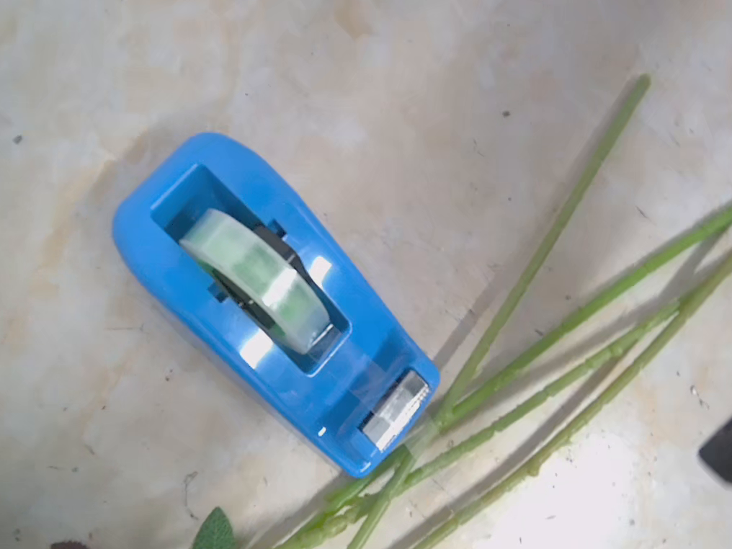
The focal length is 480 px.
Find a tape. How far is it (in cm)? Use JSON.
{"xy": [221, 244], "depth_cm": 13.7}
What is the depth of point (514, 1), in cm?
22.3
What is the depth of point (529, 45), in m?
0.22
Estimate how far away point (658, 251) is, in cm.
21.6
